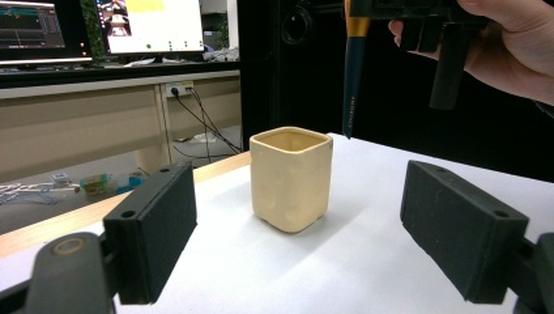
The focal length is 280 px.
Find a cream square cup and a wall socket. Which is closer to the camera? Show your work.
Cream square cup: at (305, 179), depth ≈ 31.1 cm
Wall socket: at (182, 85), depth ≈ 152.8 cm
Depths: 31.1 < 152.8
Closer to the camera: cream square cup
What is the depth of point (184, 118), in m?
1.622
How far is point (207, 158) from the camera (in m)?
2.029
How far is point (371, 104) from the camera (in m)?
1.199
